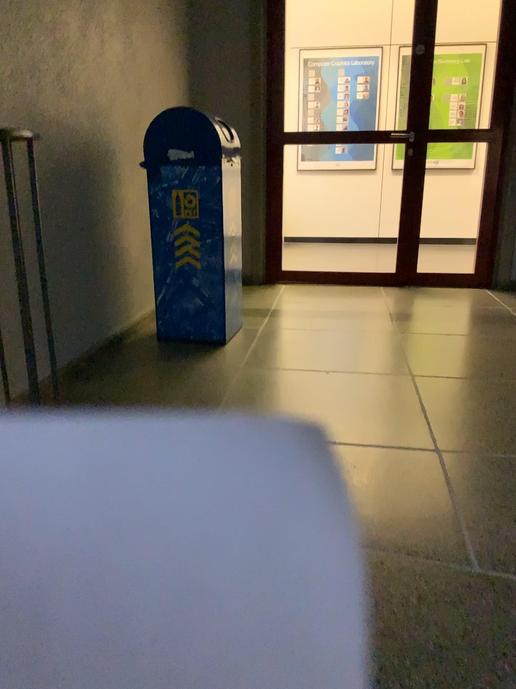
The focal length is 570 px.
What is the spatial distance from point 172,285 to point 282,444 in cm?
125

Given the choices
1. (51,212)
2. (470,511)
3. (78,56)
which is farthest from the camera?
(78,56)

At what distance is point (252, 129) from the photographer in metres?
4.17

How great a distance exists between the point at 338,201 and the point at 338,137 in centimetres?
46

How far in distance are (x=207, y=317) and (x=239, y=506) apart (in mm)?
1380

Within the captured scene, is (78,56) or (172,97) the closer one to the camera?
(78,56)

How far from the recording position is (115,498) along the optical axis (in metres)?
1.61

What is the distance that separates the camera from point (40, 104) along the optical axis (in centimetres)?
206

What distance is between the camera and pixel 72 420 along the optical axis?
74.4 inches

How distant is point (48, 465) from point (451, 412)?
137 cm

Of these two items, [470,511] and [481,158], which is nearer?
[470,511]

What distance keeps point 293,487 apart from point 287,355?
1.13 m

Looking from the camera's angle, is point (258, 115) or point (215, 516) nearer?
point (215, 516)

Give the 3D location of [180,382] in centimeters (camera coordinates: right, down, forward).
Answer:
(-32, 19, 237)

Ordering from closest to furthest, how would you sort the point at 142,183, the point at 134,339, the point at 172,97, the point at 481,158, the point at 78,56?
the point at 78,56 → the point at 134,339 → the point at 142,183 → the point at 172,97 → the point at 481,158

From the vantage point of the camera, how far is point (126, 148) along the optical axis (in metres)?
2.91

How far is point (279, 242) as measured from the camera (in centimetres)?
434

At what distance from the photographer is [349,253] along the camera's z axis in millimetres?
4367

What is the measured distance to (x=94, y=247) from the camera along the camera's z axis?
255 centimetres

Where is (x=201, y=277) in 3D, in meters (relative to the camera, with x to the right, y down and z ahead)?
(-0.27, -0.29, 2.77)

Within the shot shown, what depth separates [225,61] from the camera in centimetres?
404

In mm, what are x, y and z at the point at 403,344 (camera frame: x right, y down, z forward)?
(721, 37, 2828)

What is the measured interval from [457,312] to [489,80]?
5.45 feet
